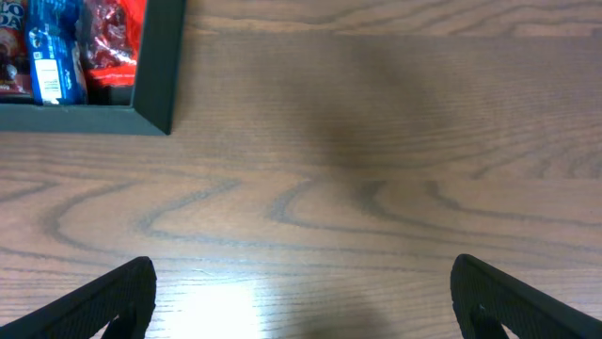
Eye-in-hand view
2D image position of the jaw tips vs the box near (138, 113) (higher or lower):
lower
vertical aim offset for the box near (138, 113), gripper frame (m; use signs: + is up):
0.005
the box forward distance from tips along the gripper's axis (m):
0.184
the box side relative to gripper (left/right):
left
